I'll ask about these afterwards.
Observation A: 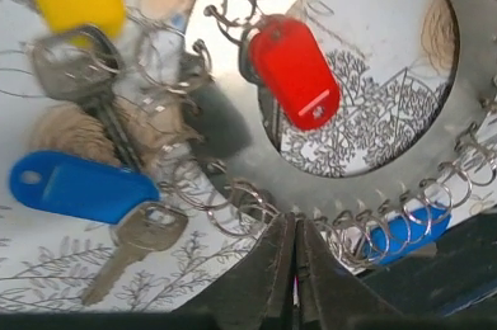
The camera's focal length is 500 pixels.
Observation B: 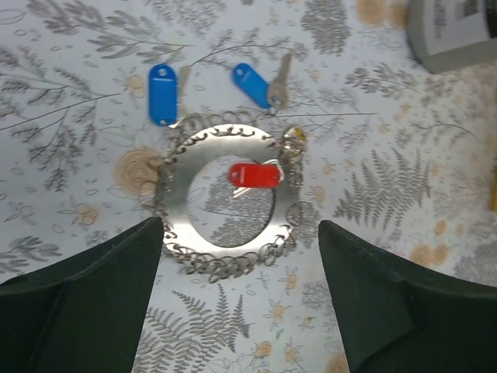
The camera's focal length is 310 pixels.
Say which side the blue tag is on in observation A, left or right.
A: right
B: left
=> B
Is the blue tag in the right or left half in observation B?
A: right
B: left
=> B
